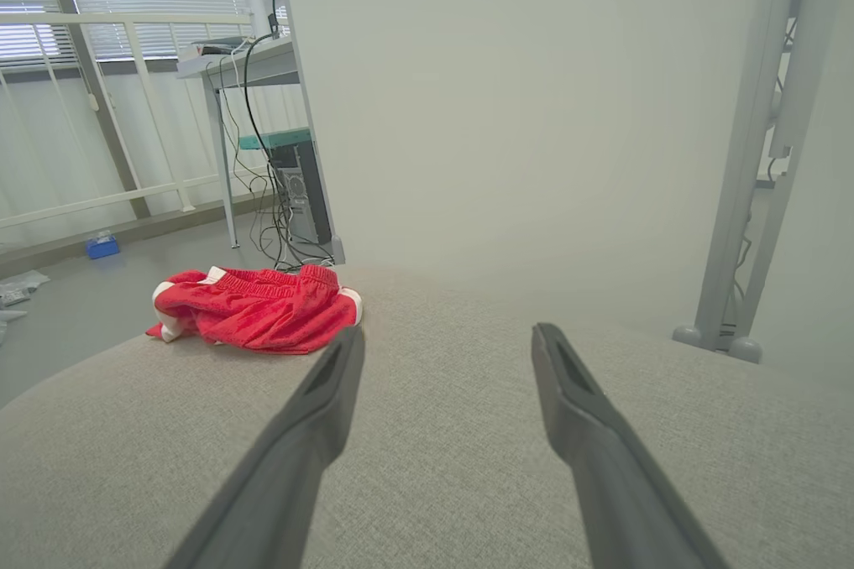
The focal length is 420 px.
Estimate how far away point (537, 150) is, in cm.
68.5
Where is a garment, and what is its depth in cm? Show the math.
Pixel: (258, 309)
Opposite edges: (154, 309), (363, 309)
Apparent size = 363 − 154 = 209 px
Actual size ≈ 20.0 cm
Depth = focal length × actual size ÷ apparent size = 420 × 20.0 ÷ 209 = 40.2 cm
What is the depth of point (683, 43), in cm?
50.5
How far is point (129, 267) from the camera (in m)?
1.670
